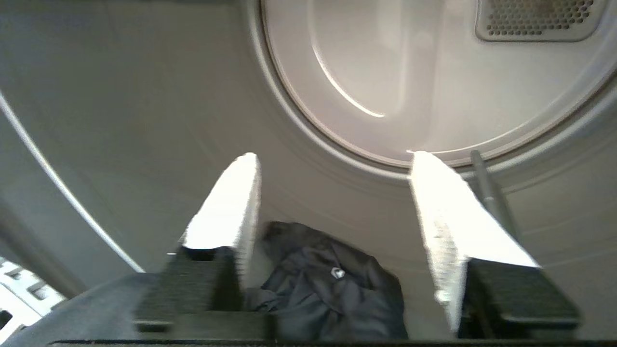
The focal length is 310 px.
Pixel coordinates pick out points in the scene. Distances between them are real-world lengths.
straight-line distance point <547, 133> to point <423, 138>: 205 mm
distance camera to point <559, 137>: 529 mm
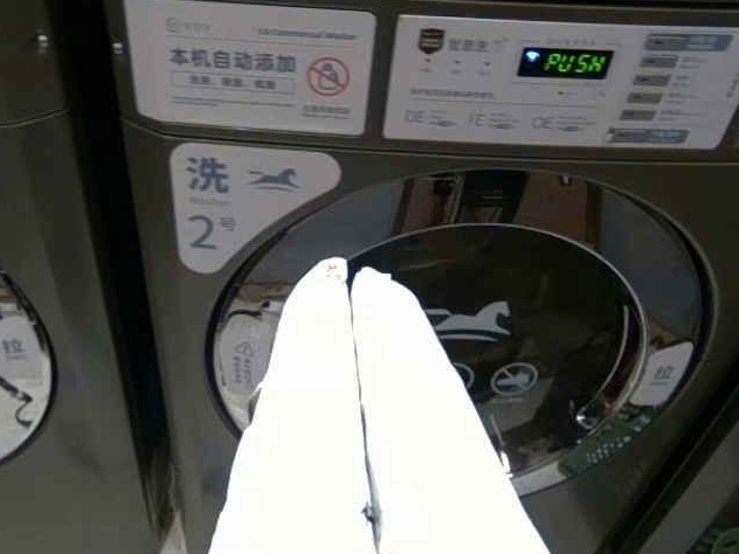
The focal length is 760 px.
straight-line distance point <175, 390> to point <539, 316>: 425 mm
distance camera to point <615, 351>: 872 mm
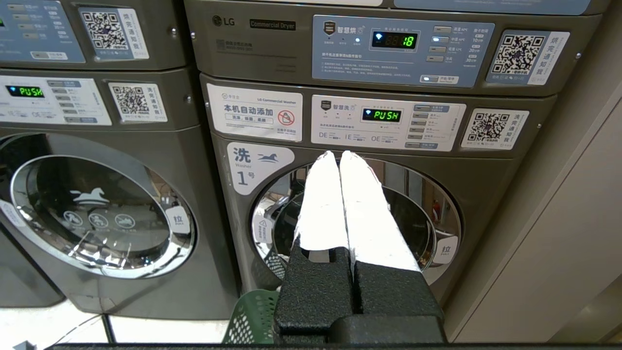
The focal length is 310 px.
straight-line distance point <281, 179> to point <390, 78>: 320 mm
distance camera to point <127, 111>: 658 mm
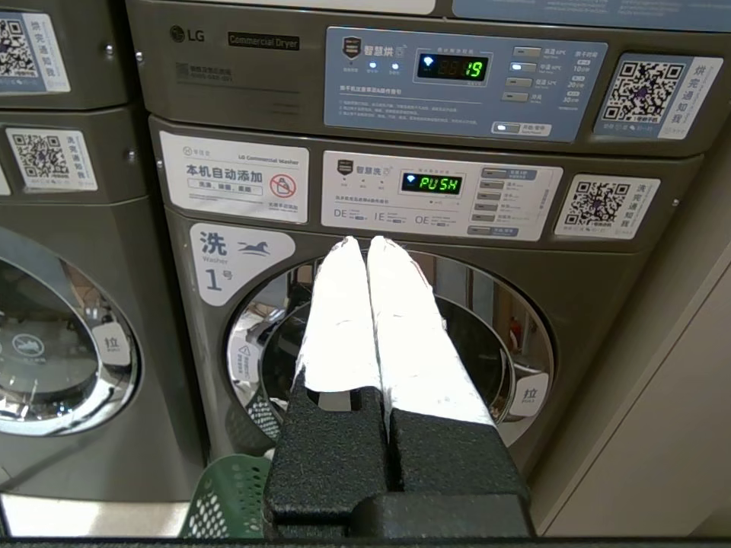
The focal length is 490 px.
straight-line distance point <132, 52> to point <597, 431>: 963 mm
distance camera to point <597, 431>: 933 mm
